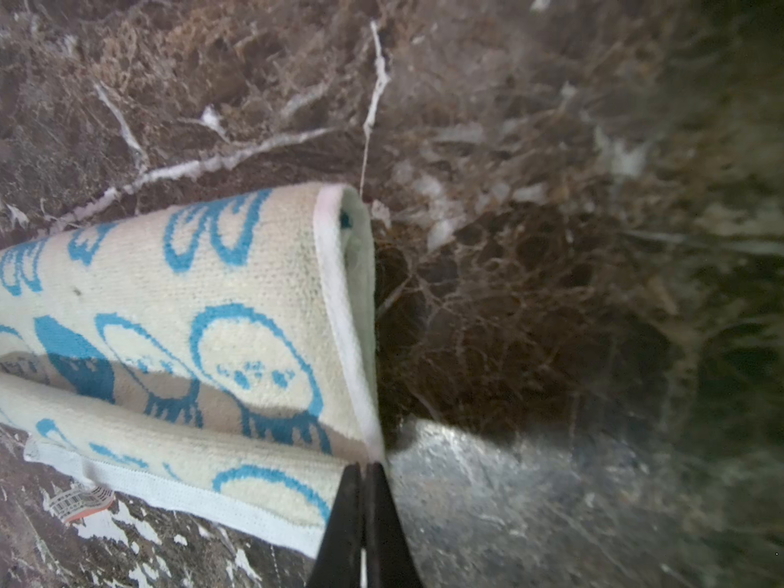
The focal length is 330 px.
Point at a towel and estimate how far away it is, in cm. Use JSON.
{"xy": [169, 335], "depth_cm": 11.6}
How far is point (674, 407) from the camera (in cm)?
8.1
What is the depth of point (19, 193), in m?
0.18
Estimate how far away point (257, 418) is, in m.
0.12
